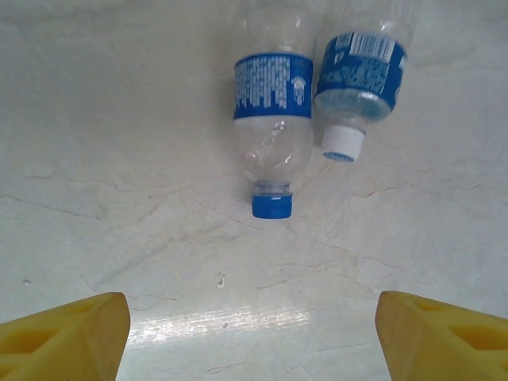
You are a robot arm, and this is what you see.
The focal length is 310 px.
gripper needs to line up with the blue-capped bottle at (272, 119) — move left or right?
right
From the camera's view, is my hand to the right of the white-capped bottle at (359, 71)?
no
Is it true that advancing the gripper 23 cm would make its fingertips overshoot the white-capped bottle at (359, 71)?
yes
Which vertical direction, in this photo, should the gripper move to close the distance between itself and the blue-capped bottle at (272, 119)?
up
